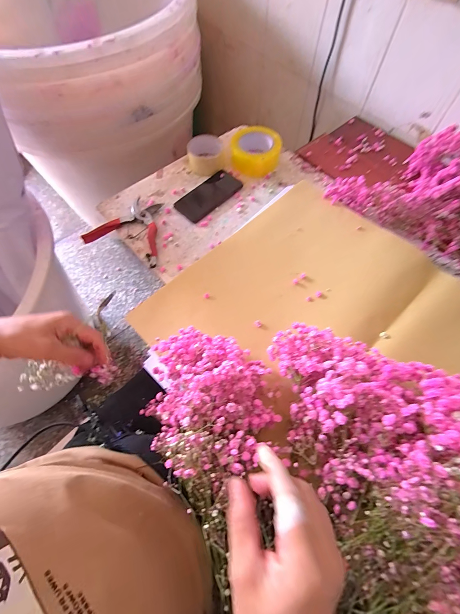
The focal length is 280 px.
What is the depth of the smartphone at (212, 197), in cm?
65.6
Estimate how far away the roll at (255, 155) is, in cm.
69.0
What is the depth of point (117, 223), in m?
0.59
